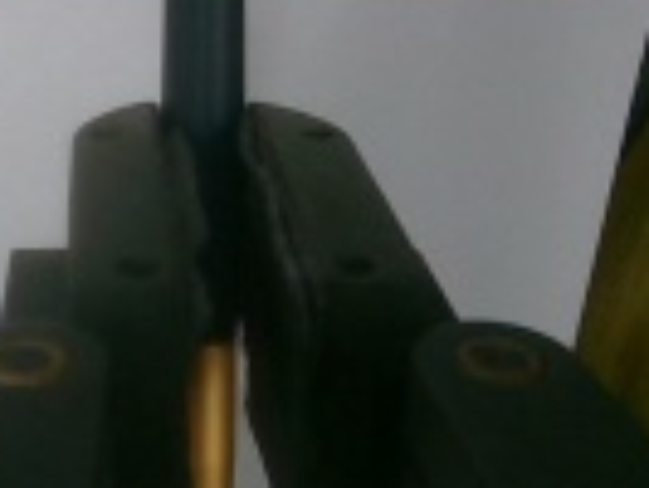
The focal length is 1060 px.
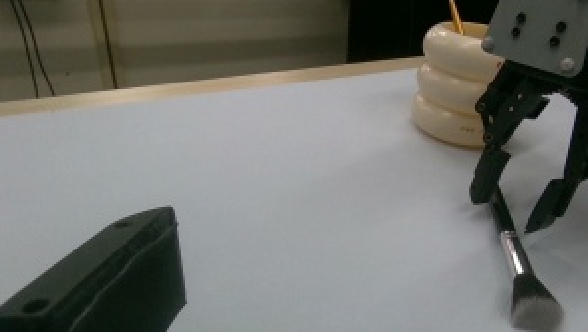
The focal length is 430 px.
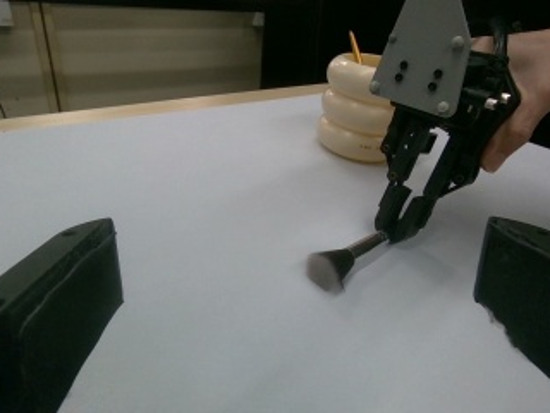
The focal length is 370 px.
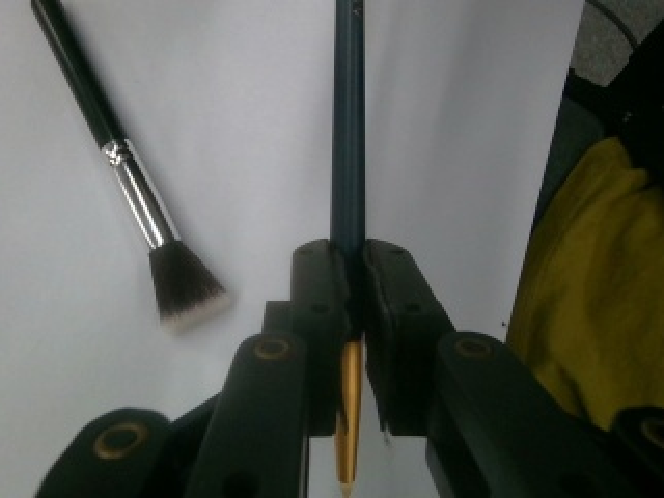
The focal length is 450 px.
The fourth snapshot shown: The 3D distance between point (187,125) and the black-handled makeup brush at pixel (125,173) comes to 3.4 cm.
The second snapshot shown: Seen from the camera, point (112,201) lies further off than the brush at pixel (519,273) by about 6.1 cm.
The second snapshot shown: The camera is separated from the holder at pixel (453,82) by 37.2 cm.
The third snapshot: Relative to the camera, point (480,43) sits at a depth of 23.3 cm.
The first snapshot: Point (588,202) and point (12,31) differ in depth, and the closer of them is point (12,31).
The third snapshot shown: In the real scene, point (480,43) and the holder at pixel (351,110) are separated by 15.9 cm, point to point.
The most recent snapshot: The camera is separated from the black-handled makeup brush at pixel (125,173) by 16.4 cm.
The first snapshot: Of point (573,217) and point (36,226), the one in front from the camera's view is point (36,226).
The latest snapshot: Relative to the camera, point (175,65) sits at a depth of 18.5 cm.
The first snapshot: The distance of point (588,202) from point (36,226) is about 10.5 cm.
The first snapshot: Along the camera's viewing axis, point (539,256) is 21.1 cm out.
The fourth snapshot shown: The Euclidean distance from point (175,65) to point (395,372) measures 16.5 cm.
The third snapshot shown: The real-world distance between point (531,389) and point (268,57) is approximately 142.9 cm.
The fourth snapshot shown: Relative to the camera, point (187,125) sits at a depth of 18.1 cm.
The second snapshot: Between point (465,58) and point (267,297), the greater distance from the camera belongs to point (465,58).
